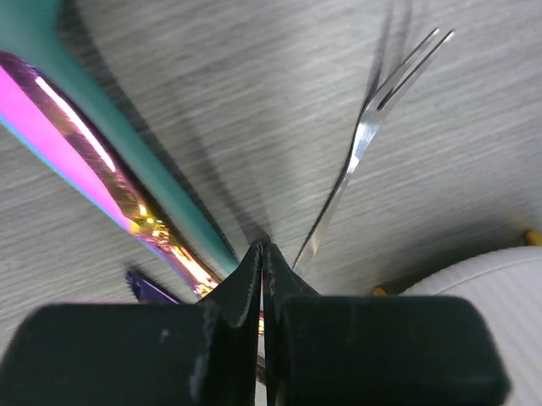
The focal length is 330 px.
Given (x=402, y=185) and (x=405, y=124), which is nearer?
(x=405, y=124)

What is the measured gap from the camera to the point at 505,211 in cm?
16.9

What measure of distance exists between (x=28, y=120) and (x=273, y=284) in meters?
0.08

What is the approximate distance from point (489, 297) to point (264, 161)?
0.382 ft

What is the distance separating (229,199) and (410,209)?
84 millimetres

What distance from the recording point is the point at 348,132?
0.390ft

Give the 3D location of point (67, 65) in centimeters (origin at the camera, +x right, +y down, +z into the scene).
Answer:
(-5.2, -3.5, 8.3)

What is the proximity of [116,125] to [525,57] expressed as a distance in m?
0.14

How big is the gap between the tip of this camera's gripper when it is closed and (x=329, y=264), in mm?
41

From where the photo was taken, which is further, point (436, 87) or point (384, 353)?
point (436, 87)

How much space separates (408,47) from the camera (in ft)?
0.34

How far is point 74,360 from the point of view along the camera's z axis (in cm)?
3.0

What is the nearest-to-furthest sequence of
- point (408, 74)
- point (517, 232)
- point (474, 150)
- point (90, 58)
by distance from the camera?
point (90, 58) → point (408, 74) → point (474, 150) → point (517, 232)

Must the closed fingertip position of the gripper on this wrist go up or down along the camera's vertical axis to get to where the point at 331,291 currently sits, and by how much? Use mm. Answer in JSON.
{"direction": "down", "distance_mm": 31}

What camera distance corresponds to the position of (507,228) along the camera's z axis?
0.18 metres

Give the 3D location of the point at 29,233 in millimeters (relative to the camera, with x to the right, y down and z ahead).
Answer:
(-90, 11, 122)

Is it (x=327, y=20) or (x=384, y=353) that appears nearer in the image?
(x=384, y=353)

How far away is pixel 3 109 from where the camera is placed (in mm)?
90

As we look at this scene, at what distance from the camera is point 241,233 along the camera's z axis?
143mm

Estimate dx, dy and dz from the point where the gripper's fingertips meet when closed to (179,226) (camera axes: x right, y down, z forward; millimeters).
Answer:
(-34, -10, -16)

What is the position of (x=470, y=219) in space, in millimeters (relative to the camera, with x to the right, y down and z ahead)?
(101, 7, 168)

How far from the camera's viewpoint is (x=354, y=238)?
16.0cm

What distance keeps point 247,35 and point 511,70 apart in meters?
0.09

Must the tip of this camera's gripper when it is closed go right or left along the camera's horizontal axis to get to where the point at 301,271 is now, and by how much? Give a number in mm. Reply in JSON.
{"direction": "right", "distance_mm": 19}

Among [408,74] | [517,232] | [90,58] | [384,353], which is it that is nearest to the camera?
[384,353]

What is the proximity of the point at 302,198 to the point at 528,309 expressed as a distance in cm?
10.4

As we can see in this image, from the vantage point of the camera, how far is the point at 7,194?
0.360 ft
